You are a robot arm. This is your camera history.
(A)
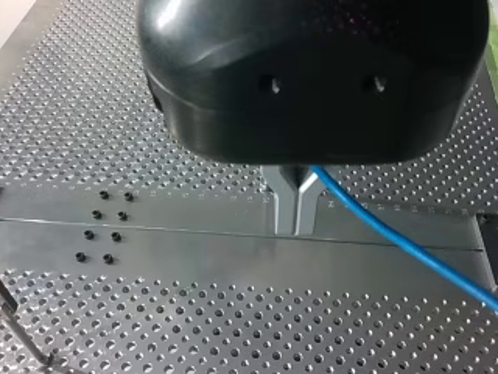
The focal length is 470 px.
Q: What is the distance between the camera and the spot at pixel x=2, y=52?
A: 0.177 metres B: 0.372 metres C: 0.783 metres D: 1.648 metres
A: C
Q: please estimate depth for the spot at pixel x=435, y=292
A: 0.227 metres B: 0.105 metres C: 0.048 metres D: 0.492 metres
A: D
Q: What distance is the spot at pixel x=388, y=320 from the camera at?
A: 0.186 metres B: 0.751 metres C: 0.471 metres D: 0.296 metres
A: C
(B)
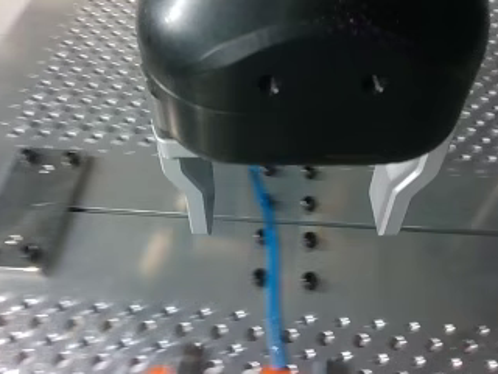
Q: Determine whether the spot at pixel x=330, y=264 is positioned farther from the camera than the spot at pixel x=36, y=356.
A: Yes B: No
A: A
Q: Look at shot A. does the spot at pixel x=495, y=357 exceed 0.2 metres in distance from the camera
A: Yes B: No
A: A
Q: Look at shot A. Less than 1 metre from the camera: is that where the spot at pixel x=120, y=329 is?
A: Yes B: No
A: A
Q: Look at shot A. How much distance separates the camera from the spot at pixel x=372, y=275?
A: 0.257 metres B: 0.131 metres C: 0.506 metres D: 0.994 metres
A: C
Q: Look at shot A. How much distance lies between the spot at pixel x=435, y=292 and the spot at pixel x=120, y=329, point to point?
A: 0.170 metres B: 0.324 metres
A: B
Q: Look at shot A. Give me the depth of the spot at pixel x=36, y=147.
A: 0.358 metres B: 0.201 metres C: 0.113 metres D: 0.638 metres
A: D
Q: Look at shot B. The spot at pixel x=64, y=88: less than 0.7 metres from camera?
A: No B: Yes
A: B
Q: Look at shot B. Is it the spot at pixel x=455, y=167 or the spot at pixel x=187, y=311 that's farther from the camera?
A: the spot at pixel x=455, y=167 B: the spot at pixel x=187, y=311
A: A
